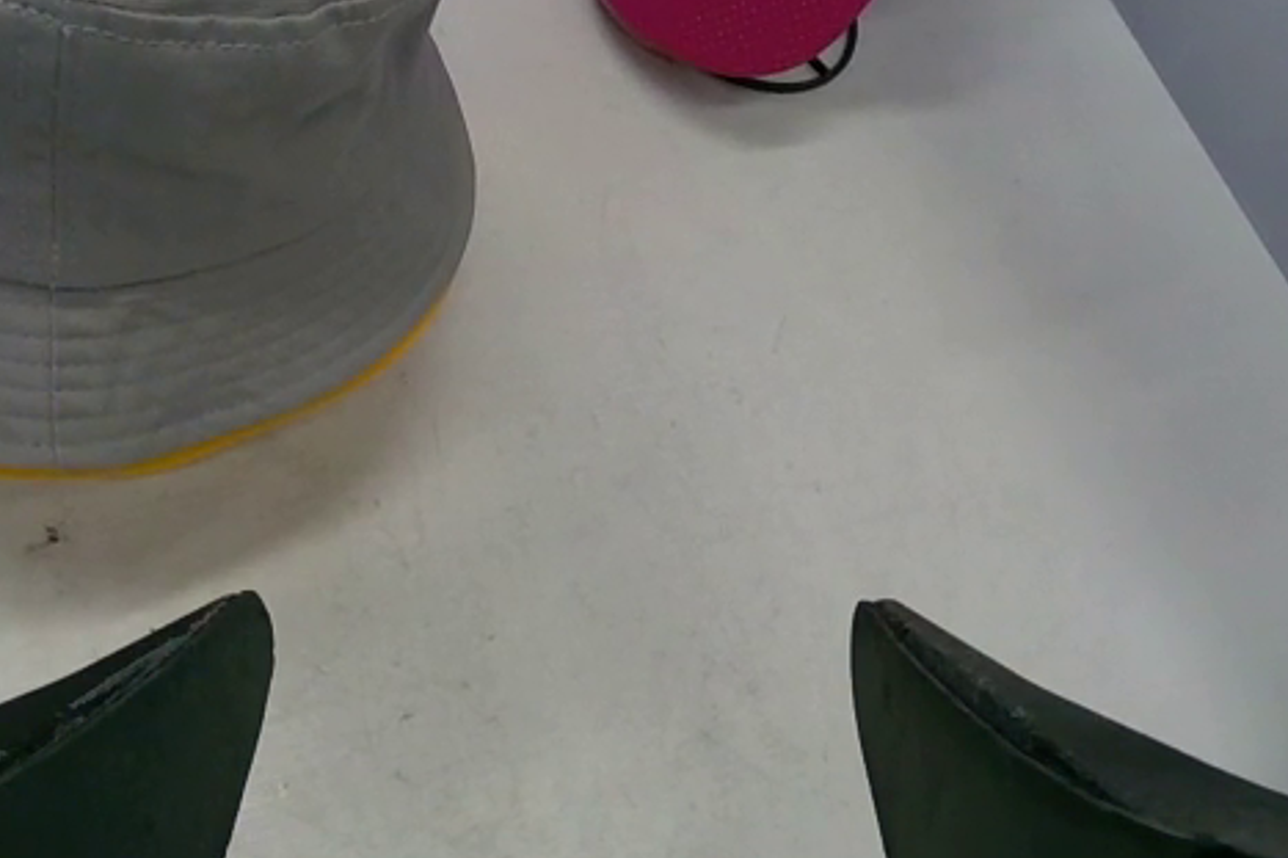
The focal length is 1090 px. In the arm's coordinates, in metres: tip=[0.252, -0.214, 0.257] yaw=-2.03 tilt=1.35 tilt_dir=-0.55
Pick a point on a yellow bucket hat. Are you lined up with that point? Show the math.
Yellow bucket hat: pixel (86, 467)
Spot straight below the gripper: (321, 842)
Error right in the picture ≈ -0.082 m
Error up in the picture ≈ 0.072 m
Picture right, in the arm's axes = (cos(yaw), sin(yaw)) = (cos(-2.03), sin(-2.03)) = (-0.443, -0.896)
Picture up, in the arm's axes = (-sin(yaw), cos(yaw)) = (0.896, -0.443)
Move = error right · picture right + error up · picture up = -0.082 · (-0.443, -0.896) + 0.072 · (0.896, -0.443) = (0.101, 0.042) m
Target = tip + move = (0.252, -0.214) + (0.101, 0.042) = (0.353, -0.172) m
Distance to move = √(0.101² + 0.042²) = 0.109 m
Lined up (within 0.02 m)? 0.109 ≥ 0.02, so no
